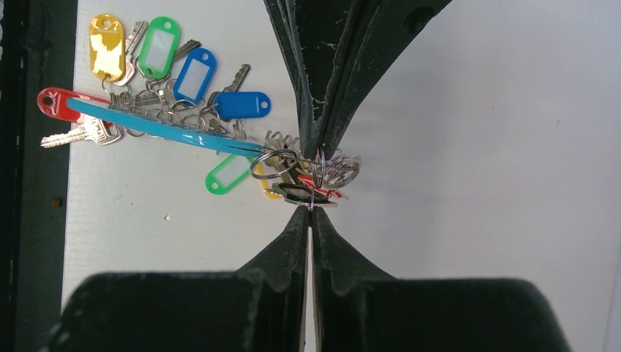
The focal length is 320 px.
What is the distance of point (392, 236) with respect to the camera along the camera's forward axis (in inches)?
13.19

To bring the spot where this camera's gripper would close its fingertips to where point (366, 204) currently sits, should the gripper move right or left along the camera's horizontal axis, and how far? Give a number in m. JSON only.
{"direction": "right", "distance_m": 0.056}

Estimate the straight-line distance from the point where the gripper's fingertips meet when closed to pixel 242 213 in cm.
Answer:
14.6

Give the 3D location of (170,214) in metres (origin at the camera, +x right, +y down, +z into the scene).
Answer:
(-0.119, 0.032, 0.261)

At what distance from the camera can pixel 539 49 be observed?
1.256 ft

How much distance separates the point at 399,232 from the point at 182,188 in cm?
22.1

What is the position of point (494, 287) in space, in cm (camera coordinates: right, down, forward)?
(1.9, 1.2, 3.3)

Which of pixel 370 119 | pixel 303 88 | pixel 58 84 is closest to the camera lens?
pixel 303 88

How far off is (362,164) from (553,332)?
288 mm

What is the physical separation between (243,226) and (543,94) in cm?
39.7

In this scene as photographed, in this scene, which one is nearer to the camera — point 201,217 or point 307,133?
point 307,133

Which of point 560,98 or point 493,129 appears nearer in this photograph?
point 493,129

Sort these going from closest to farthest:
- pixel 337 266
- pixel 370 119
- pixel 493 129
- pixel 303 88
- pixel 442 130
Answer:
pixel 337 266
pixel 303 88
pixel 370 119
pixel 442 130
pixel 493 129

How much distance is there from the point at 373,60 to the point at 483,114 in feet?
1.057

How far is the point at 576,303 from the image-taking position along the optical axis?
1.472 ft

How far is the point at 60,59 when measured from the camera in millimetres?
234

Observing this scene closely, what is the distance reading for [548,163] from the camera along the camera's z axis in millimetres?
405

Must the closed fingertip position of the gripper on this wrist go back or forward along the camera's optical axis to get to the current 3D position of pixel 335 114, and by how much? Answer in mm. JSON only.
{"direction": "back", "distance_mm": 31}

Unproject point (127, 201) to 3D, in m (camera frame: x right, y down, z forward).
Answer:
(-0.149, 0.020, 0.250)

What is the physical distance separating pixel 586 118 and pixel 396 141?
11.82 inches

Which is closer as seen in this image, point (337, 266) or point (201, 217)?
point (337, 266)

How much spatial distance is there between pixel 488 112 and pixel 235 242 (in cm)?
31.5

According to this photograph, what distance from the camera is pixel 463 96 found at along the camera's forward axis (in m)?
0.351

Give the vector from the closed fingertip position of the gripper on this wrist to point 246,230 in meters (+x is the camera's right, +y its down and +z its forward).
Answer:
(-0.058, 0.031, 0.133)

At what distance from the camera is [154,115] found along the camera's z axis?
24.9 centimetres

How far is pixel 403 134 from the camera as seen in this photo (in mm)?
330

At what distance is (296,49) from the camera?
0.310ft
